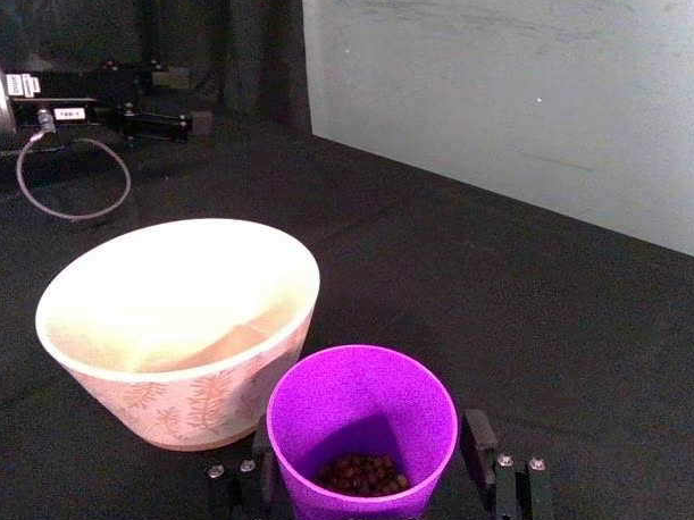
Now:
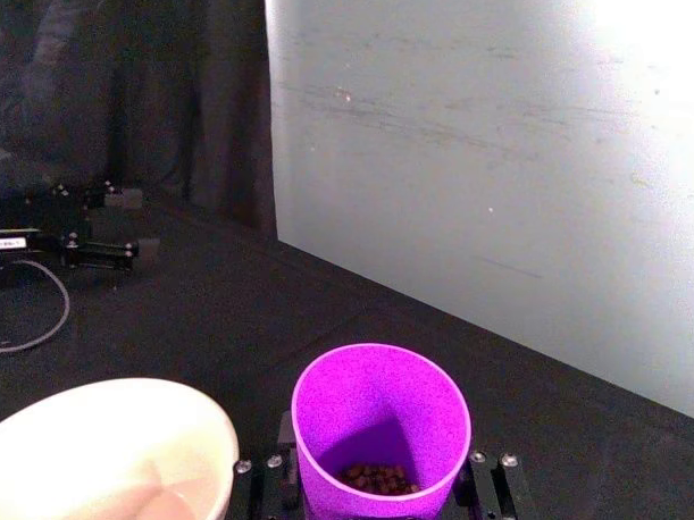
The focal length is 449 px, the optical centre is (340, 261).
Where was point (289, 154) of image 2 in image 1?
[322, 58]
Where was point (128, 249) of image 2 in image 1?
[183, 119]
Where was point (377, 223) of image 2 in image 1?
[416, 125]
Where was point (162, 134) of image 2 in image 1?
[194, 37]
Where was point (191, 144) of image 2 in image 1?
[223, 49]
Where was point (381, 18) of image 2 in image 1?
out of view
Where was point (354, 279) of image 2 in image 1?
[399, 167]
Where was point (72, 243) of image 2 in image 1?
[129, 112]
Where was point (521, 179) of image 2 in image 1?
[575, 63]
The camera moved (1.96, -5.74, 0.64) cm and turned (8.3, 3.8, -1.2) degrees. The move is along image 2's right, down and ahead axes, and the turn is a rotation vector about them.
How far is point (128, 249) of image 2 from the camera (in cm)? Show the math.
Match in image 1: (183, 119)
Lens distortion: small
Without the rotation = (183, 119) rotated by (-8.3, -3.8, 1.2) degrees = (157, 182)
Parallax in y = 182 - 249 = -67 px
Pixels from centre = 182 - 261 = -79 px
Depth = (focal length · move down - pixels from centre · move ahead) / parallax = (449 · (-5.74) - (-79) · 0.64) / (-67) = (-2577.26 - (-50.56)) / (-67) = -2526.7 / (-67) = 37.7 cm
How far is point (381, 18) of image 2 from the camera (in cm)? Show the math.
Match in image 1: out of view, so can't triangulate
Estimated depth ≈ 76.6 cm
